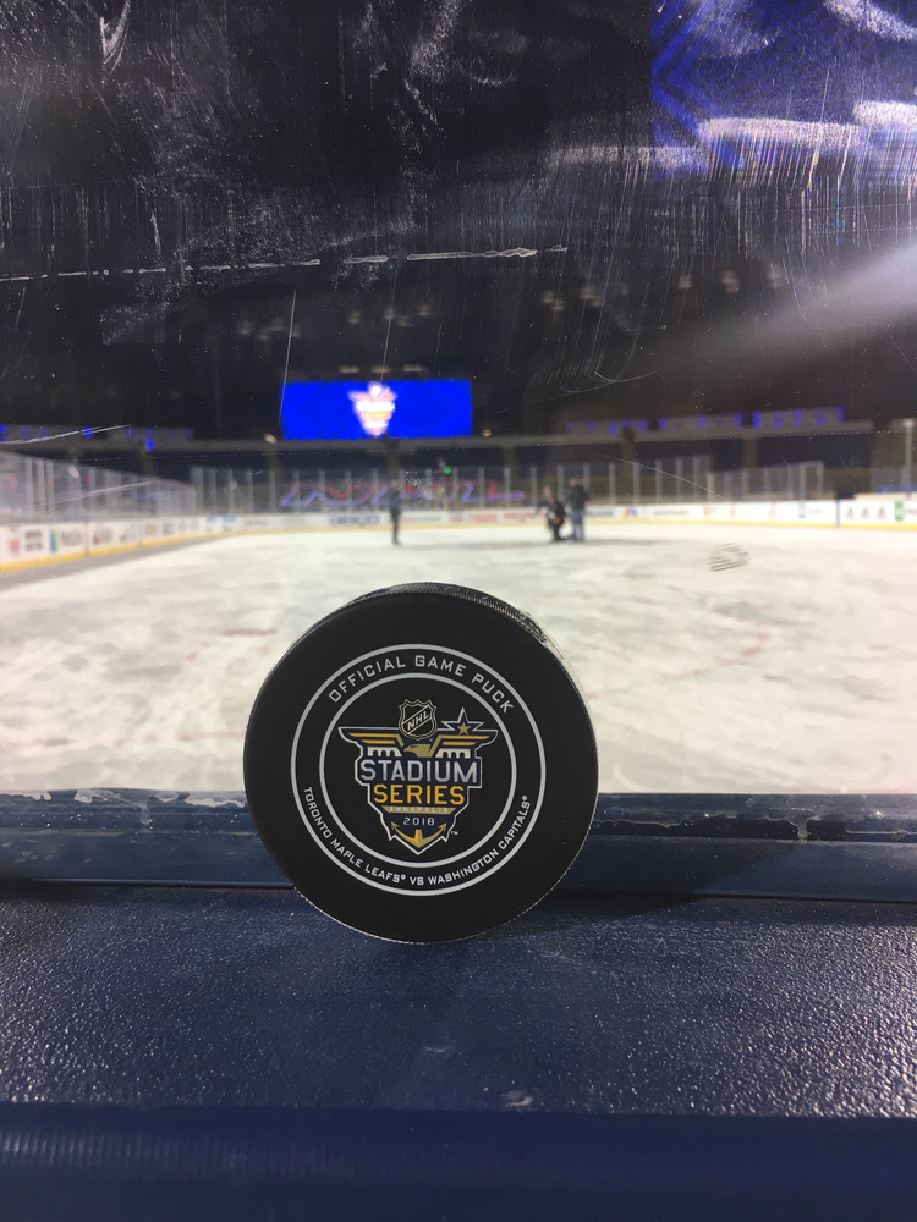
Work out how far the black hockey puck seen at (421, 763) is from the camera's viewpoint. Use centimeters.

19.0

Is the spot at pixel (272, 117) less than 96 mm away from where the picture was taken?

no

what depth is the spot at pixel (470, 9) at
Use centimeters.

22.7

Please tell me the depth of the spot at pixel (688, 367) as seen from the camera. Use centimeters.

26.1

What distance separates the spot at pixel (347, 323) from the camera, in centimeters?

25.5

